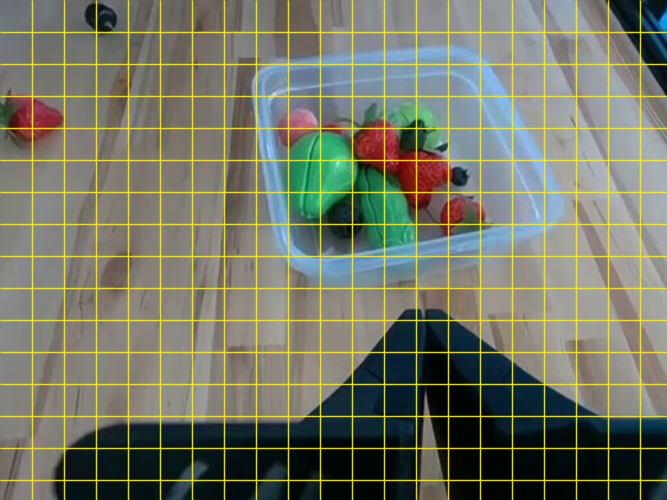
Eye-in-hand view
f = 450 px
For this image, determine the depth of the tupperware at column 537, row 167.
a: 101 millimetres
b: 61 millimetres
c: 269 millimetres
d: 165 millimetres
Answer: c: 269 millimetres
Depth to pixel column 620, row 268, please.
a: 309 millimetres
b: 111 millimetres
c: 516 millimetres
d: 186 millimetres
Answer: a: 309 millimetres
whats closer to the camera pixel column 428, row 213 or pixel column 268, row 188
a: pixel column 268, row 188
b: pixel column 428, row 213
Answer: a: pixel column 268, row 188
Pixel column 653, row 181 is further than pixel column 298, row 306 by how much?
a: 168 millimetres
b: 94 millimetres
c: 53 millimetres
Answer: c: 53 millimetres
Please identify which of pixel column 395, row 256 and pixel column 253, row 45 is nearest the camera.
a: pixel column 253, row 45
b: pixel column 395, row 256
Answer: b: pixel column 395, row 256
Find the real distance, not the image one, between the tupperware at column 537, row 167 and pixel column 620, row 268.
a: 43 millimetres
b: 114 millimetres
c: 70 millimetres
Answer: b: 114 millimetres
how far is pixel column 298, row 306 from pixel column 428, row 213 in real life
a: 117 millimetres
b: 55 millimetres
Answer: a: 117 millimetres
